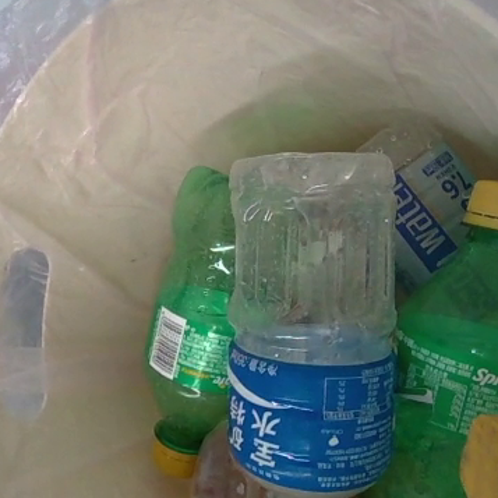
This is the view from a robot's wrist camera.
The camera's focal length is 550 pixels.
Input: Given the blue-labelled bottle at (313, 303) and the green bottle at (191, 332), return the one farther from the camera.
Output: The farther one is the green bottle.
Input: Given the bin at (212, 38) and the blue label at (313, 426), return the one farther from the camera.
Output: The farther one is the bin.
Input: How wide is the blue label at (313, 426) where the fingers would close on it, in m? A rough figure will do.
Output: Maybe 0.06 m.
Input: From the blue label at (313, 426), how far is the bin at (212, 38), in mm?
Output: Straight line: 156 mm.
